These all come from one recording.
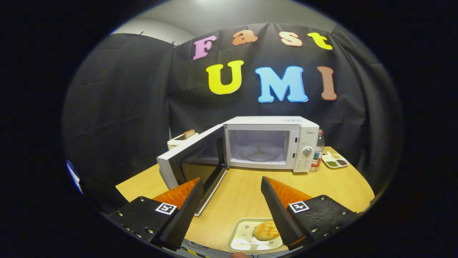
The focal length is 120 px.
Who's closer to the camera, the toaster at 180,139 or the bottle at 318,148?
the bottle
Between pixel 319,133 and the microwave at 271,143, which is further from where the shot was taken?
the microwave at 271,143
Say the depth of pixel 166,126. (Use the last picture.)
1.012 m
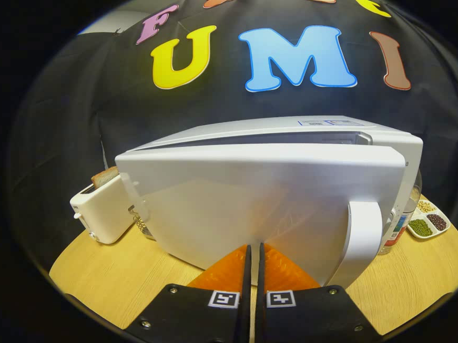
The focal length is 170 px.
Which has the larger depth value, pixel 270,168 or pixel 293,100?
pixel 293,100
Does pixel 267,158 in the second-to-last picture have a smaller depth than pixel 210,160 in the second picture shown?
no
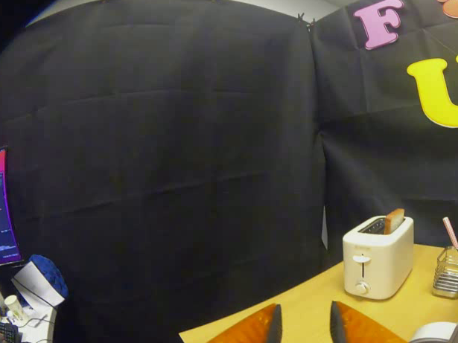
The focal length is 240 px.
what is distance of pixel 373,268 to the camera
0.375 m
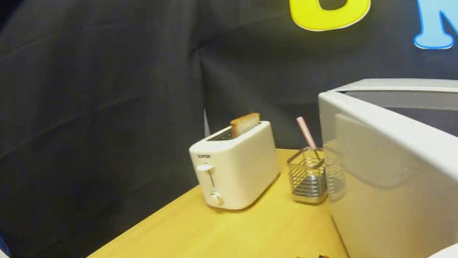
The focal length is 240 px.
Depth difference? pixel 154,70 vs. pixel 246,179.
0.426 m
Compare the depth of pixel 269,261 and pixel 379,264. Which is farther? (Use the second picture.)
pixel 379,264
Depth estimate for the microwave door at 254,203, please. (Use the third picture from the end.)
0.124 m
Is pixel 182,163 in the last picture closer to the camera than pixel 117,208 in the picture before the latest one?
no
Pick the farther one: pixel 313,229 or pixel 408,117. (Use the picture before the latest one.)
pixel 313,229
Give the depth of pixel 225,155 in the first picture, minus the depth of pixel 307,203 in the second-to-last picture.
-0.443 m
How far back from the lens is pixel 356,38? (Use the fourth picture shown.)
0.598 m
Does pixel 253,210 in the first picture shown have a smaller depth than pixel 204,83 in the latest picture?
yes
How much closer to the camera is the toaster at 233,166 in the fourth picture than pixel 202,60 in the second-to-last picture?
0.361 m
